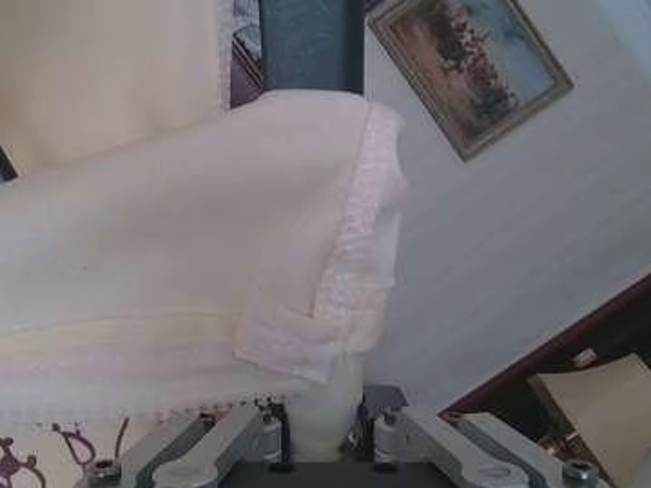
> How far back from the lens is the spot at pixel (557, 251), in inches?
139.7 inches
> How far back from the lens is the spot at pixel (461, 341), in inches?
142.9 inches
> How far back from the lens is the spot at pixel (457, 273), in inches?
140.7 inches
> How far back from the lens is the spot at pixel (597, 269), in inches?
140.1 inches
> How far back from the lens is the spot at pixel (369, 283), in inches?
6.3 inches
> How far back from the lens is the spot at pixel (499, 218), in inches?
138.9 inches
